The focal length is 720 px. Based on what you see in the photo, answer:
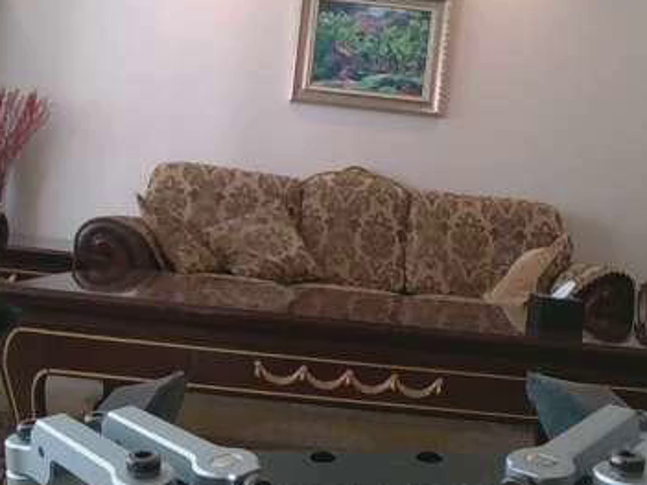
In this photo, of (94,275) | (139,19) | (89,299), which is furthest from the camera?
(139,19)

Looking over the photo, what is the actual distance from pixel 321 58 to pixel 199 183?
0.951 m

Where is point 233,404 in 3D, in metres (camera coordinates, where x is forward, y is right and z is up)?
(2.564, -0.318, -0.570)

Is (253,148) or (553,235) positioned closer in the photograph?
(553,235)

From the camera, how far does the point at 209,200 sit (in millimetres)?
3489

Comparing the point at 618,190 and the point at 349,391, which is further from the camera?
the point at 618,190

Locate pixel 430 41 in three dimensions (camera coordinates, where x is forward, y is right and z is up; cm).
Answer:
(379.3, 56.5, 106.5)

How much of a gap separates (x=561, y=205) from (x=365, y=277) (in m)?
1.182

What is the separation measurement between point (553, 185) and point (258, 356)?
8.417ft

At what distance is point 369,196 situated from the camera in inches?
139.72

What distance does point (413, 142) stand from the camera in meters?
3.821

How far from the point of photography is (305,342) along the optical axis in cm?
174.2

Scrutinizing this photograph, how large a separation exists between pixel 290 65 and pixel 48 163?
1376 millimetres

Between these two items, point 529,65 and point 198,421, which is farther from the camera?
point 529,65

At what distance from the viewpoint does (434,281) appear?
3440 mm

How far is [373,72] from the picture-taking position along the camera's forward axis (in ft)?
12.467

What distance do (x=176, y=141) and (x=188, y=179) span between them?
397mm

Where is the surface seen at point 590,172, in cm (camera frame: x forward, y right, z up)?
(382.9, 142.1, 37.5)

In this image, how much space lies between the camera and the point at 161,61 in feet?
12.446

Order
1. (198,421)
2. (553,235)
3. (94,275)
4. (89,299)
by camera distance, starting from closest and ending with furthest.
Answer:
(89,299) < (94,275) < (198,421) < (553,235)

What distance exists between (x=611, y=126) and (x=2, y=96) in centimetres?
315.9

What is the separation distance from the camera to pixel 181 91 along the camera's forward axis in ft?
12.464

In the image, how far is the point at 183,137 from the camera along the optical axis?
380.7 cm
